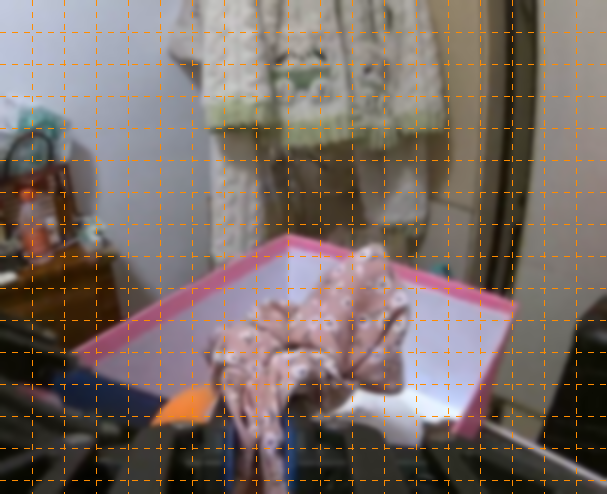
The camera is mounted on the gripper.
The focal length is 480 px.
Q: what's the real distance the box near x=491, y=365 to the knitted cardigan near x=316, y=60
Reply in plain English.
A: Straight-line distance, the box near x=491, y=365 to the knitted cardigan near x=316, y=60: 75.9 cm.
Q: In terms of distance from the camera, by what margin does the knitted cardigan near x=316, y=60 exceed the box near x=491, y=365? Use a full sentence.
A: The front-to-back separation from the box near x=491, y=365 back to the knitted cardigan near x=316, y=60 is 62.0 cm.
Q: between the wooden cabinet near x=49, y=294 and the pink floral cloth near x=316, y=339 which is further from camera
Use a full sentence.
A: For the wooden cabinet near x=49, y=294 versus the pink floral cloth near x=316, y=339, the deeper object is the wooden cabinet.
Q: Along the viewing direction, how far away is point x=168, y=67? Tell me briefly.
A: Point x=168, y=67 appears at a camera distance of 135.8 cm.
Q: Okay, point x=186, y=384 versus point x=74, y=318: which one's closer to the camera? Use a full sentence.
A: Comparing point x=186, y=384 with point x=74, y=318, the nearer to the camera is point x=186, y=384.
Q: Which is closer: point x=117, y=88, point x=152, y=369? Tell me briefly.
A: Depth-wise, of point x=117, y=88 and point x=152, y=369, the nearer is point x=152, y=369.
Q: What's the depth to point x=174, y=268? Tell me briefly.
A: The picture puts point x=174, y=268 at a depth of 157.8 cm.
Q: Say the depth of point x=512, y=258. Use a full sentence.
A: From the viewpoint of this photo, point x=512, y=258 is 106.7 cm away.
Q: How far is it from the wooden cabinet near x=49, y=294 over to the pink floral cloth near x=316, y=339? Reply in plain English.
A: Straight-line distance, the wooden cabinet near x=49, y=294 to the pink floral cloth near x=316, y=339: 100.3 cm.
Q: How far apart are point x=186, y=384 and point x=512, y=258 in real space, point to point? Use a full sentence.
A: Measured in 3D, the distance from point x=186, y=384 to point x=512, y=258 is 93.0 cm.
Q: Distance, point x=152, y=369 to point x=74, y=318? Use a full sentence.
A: Measured point to point, point x=152, y=369 and point x=74, y=318 are 82.8 cm apart.
